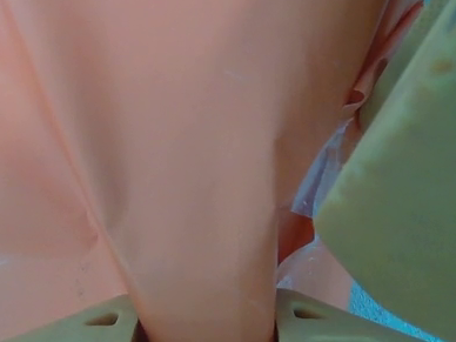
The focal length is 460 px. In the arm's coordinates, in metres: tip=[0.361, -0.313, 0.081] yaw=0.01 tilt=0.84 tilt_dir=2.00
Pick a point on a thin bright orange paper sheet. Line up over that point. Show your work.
Thin bright orange paper sheet: at (93, 75)
Where the gripper would land: (203, 313)
Offset right in the image ≈ -0.016 m
Offset up in the image ≈ 0.047 m
Image right, in the arm's axes = (cos(yaw), sin(yaw)) = (cos(0.01), sin(0.01)) = (1.000, 0.010)
Image up, in the arm's axes = (-sin(yaw), cos(yaw)) = (-0.010, 1.000)
Move = offset right × image right + offset up × image up = -0.016 × (1.000, 0.010) + 0.047 × (-0.010, 1.000) = (-0.016, 0.047) m
Target = tip + move = (0.361, -0.313) + (-0.016, 0.047) = (0.345, -0.266) m
Distance to move = √((-0.016)² + 0.047²) = 0.050 m
Lined up already (within 0.02 m)? 0.050 ≥ 0.02, so no
